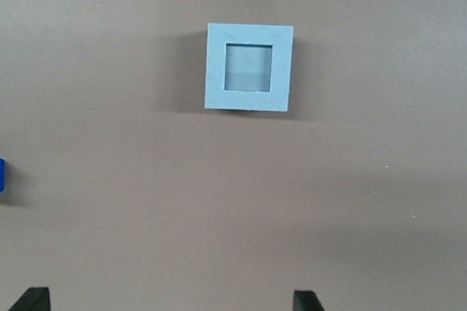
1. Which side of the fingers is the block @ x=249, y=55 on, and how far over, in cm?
Right: 5.6 cm.
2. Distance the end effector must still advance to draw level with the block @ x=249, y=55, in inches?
12.4 in.
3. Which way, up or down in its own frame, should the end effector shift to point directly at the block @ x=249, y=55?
Up.
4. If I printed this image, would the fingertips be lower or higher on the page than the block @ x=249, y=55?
Lower.
